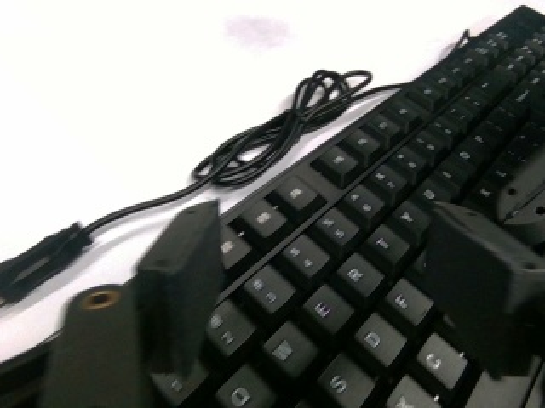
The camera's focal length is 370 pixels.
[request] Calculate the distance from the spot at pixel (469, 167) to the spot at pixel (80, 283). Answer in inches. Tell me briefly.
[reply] Somewhere around 7.1 inches.
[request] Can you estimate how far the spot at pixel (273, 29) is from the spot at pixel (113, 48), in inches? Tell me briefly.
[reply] I'd say 4.5 inches.
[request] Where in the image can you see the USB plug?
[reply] (19, 274)
